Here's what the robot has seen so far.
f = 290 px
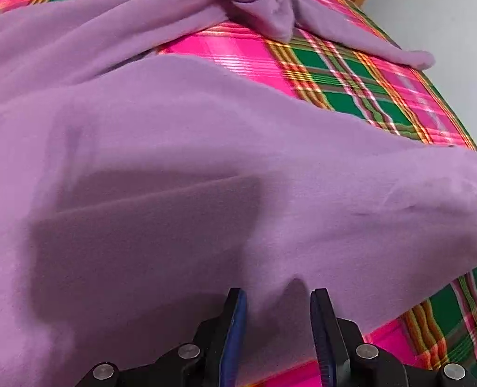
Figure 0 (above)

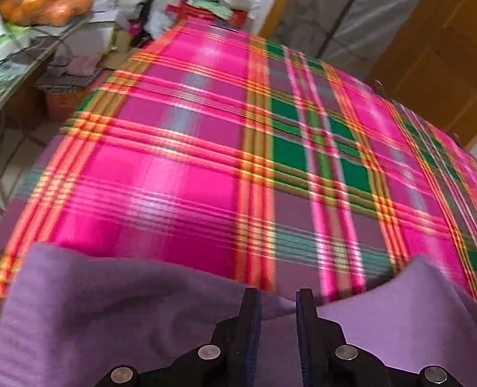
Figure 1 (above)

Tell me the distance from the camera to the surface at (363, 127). About 362 mm from the camera.
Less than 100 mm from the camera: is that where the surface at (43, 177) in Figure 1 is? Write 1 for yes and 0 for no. 0
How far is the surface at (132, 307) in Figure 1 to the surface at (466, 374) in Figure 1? Around 246 mm.
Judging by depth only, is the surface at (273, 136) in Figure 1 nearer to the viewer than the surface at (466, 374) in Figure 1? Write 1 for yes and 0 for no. 0
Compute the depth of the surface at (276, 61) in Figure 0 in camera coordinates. It's 244 mm away.
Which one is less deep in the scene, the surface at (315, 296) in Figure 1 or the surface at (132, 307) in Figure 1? The surface at (132, 307) in Figure 1 sits closer.
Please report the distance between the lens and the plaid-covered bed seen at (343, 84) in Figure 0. That's 260 mm.
